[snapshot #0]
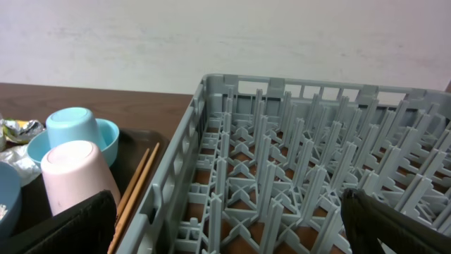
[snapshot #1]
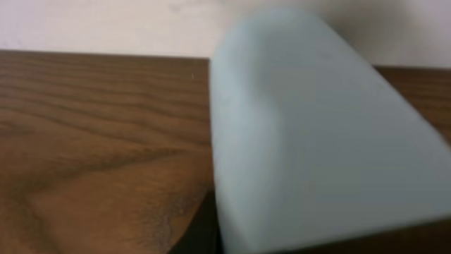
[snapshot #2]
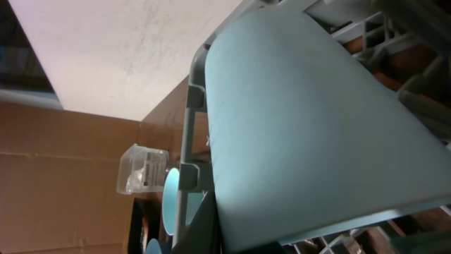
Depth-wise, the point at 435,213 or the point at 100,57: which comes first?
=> Of the point at 435,213 and the point at 100,57, the lower depth value goes to the point at 435,213.
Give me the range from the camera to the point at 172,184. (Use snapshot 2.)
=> The point at 172,184 is at a depth of 468 mm.
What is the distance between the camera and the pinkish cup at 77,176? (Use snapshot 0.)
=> The pinkish cup at 77,176 is at a depth of 235 mm.
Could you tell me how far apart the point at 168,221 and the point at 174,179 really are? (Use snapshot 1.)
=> Straight-line distance, the point at 168,221 to the point at 174,179: 23 mm.
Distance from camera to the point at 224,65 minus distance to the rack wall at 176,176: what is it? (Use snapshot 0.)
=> Subtracting the depth of the rack wall at 176,176 from that of the point at 224,65 gives 325 mm.
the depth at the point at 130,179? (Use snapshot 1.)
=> The point at 130,179 appears at a camera distance of 134 mm.
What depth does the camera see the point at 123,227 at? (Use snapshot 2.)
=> The range from the camera to the point at 123,227 is 1117 mm.
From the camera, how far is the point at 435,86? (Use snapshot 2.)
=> The point at 435,86 lies at roughly 138 mm from the camera.
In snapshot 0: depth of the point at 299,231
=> As far as I can tell, the point at 299,231 is 262 mm from the camera.
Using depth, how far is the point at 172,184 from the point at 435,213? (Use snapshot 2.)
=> distance from the point at 172,184 to the point at 435,213 is roughly 410 mm
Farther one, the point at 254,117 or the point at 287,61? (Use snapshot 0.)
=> Depth comparison of the point at 254,117 and the point at 287,61: the farther is the point at 287,61.
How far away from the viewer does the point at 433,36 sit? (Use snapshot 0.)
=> In camera coordinates, the point at 433,36 has a depth of 498 mm.
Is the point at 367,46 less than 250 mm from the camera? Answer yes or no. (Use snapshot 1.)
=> Yes
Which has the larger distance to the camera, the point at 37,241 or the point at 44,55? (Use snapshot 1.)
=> Given the point at 37,241 and the point at 44,55, the farther one from the lens is the point at 44,55.
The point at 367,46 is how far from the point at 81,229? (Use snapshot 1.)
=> distance from the point at 81,229 to the point at 367,46 is roughly 194 mm
